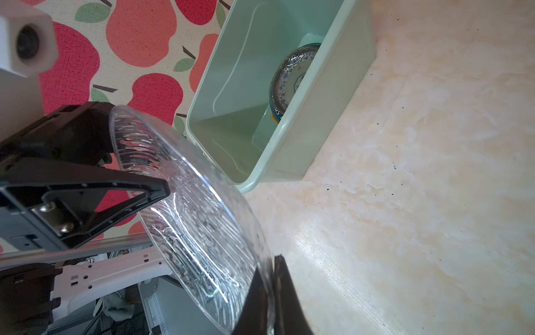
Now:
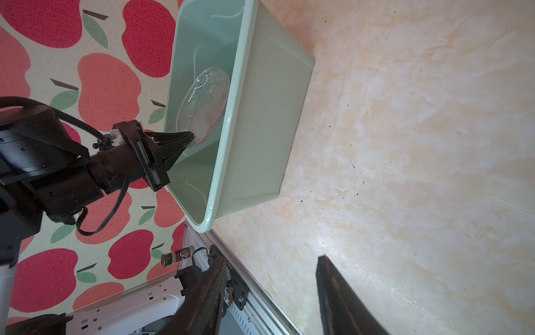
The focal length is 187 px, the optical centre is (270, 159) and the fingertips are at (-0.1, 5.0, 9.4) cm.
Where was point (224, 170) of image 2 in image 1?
[283, 137]
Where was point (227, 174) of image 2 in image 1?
[283, 142]
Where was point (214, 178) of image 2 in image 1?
[272, 141]
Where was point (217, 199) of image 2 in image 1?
[269, 163]
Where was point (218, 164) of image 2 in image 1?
[280, 131]
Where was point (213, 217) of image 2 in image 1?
[258, 180]
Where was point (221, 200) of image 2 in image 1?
[270, 165]
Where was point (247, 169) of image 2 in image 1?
[295, 142]
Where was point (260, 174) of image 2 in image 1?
[300, 152]
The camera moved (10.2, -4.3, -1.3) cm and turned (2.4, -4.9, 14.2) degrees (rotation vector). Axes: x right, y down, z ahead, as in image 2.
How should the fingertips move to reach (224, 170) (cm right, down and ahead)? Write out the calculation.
Match in image 1: (283, 137)
Lens distortion: small
With the camera's turn undone = (283, 137) rotated by (-2.4, 4.9, -14.2) degrees = (294, 140)
Parallax in x = 294 − 224 = 70 px
Pixels from centre = 294 − 270 = 24 px
Depth = (focal length × move right − pixels from centre × move ahead) ÷ parallax = (187 × 10.2 − 24 × (-1.3)) ÷ 70 = (1907.4 − (-31.2)) ÷ 70 = 1938.6 ÷ 70 = 27.7 cm
Right of the camera ≈ -6.9 cm
Down from the camera ≈ 1.5 cm
Offset = (right, down, depth) − fingertips = (-6.9, 1.5, 27.7) − (-0.1, 5.0, 9.4) = (-6.8, -3.5, 18.3) cm
Between the fingers? no
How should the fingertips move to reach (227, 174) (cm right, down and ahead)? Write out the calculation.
Match in image 1: (283, 142)
Lens distortion: small
With the camera's turn undone = (283, 142) rotated by (-2.4, 4.9, -14.2) degrees = (295, 145)
Parallax in x = 295 − 227 = 68 px
Pixels from centre = 295 − 270 = 25 px
Depth = (focal length × move right − pixels from centre × move ahead) ÷ parallax = (187 × 10.2 − 25 × (-1.3)) ÷ 68 = (1907.4 − (-32.5)) ÷ 68 = 1939.9 ÷ 68 = 28.5 cm
Right of the camera ≈ -6.6 cm
Down from the camera ≈ 2.1 cm
Offset = (right, down, depth) − fingertips = (-6.6, 2.1, 28.5) − (-0.1, 5.0, 9.4) = (-6.5, -2.9, 19.1) cm
Between the fingers? no
